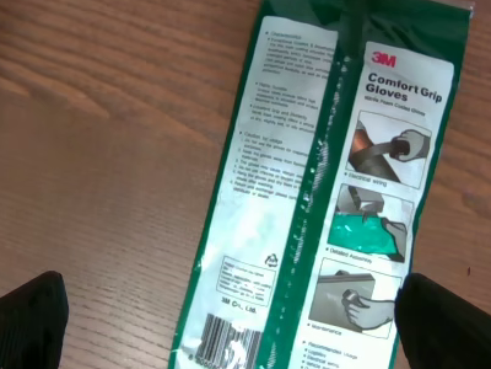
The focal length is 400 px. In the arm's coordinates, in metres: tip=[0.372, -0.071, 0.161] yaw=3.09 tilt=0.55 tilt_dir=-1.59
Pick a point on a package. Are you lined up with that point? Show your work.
Package: at (356, 53)
Spot straight below the gripper: (231, 231)
Offset right in the picture ≈ 0.079 m
Offset up in the picture ≈ 0.114 m
Picture right, in the arm's axes = (cos(yaw), sin(yaw)) = (cos(3.09), sin(3.09)) = (-0.999, 0.052)
Picture up, in the arm's axes = (-sin(yaw), cos(yaw)) = (-0.052, -0.999)
Move = offset right · picture right + offset up · picture up = 0.079 · (-0.999, 0.052) + 0.114 · (-0.052, -0.999) = (-0.085, -0.110) m
Goal = tip + move = (0.372, -0.071) + (-0.085, -0.110) = (0.287, -0.181) m
Distance to move = √((-0.085)² + (-0.110)²) = 0.139 m
Lined up (within 0.02 m)? 0.139 ≥ 0.02, so no
